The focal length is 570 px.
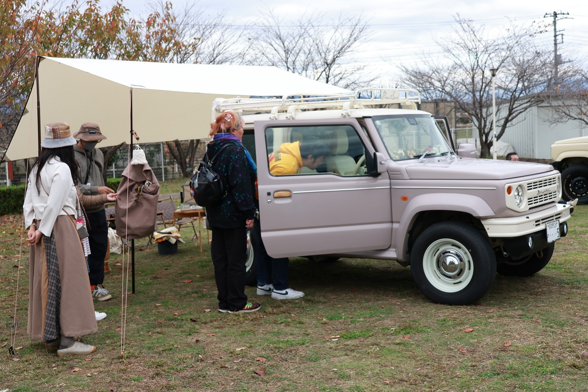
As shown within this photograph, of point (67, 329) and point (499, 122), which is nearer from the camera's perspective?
point (67, 329)

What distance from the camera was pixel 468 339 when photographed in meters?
4.63

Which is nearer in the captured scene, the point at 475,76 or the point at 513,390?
the point at 513,390

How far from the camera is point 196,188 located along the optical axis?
5.36 metres

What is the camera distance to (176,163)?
2808 centimetres

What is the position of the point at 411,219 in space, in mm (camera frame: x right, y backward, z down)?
(1175, -5691, 233)

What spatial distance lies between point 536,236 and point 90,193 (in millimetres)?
4569

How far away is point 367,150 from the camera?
19.2ft

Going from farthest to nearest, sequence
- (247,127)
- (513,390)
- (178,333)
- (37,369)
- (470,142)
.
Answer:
(470,142)
(247,127)
(178,333)
(37,369)
(513,390)

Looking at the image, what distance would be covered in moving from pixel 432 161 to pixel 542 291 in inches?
71.8

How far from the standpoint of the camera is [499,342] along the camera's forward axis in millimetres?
4547

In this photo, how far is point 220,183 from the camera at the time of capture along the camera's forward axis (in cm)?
541

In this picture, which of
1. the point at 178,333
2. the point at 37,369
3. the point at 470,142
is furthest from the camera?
the point at 470,142

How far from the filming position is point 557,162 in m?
12.8

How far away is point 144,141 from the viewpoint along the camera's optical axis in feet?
29.2

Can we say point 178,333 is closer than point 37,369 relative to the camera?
No

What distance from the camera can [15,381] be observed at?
4.17 metres

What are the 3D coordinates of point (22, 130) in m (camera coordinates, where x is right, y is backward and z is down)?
(-3.82, -7.99, -0.92)

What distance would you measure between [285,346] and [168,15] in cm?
1463

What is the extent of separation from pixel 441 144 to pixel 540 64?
20315mm

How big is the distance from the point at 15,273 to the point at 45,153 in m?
4.60

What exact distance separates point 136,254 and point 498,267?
5.94 metres

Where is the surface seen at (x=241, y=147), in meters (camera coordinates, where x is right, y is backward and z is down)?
(-0.51, -5.54, -0.48)
